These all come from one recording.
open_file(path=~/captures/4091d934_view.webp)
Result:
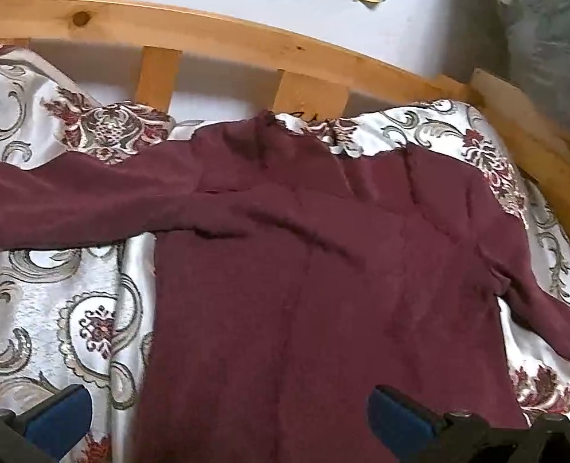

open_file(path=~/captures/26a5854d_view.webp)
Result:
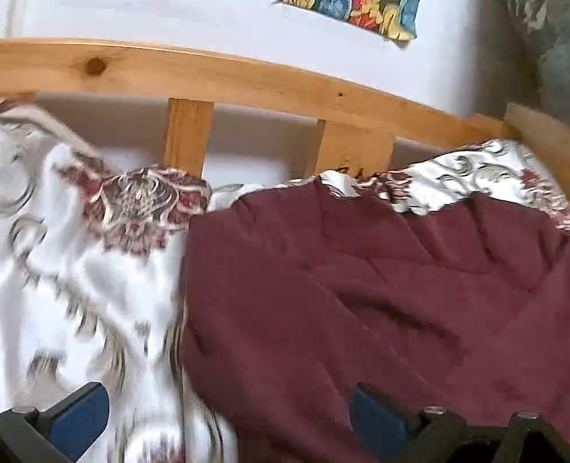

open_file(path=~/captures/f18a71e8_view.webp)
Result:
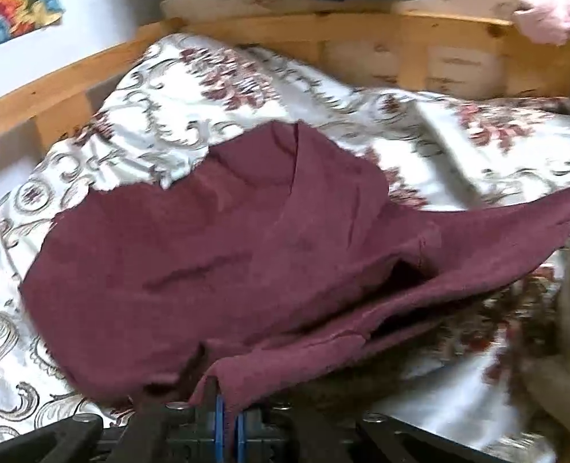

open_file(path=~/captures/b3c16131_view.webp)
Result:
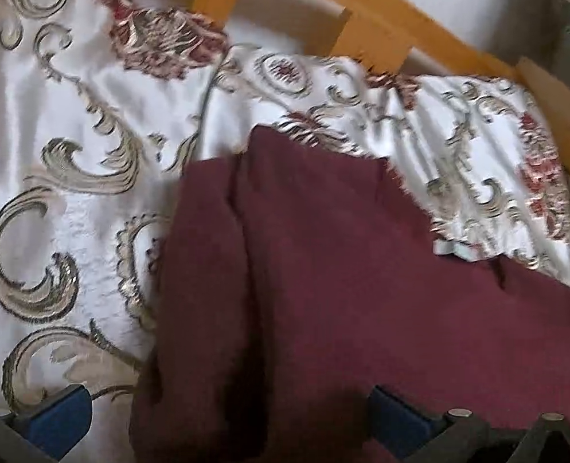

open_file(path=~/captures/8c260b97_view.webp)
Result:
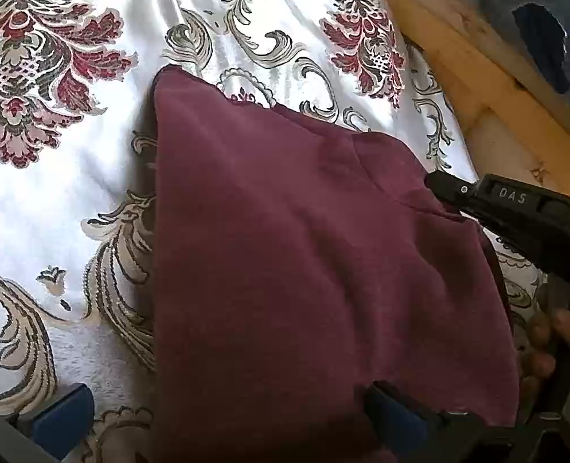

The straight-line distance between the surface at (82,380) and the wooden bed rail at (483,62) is 571 millimetres.
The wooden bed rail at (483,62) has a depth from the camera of 497 millimetres.
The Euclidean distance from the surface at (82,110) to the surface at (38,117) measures 31 millimetres.
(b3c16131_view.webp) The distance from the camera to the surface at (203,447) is 140 millimetres.
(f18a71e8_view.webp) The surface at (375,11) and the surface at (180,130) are 386 millimetres apart.
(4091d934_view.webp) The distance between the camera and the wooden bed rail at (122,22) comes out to 438 millimetres.
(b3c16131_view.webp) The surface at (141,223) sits 217 millimetres from the camera.
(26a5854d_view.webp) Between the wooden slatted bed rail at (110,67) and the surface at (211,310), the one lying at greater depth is the wooden slatted bed rail at (110,67).
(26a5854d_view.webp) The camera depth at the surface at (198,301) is 262 millimetres.
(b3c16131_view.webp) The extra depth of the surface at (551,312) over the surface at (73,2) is 68 millimetres.
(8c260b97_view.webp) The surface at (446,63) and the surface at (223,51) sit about 336 millimetres from each other.
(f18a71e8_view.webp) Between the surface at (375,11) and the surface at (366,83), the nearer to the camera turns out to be the surface at (375,11).
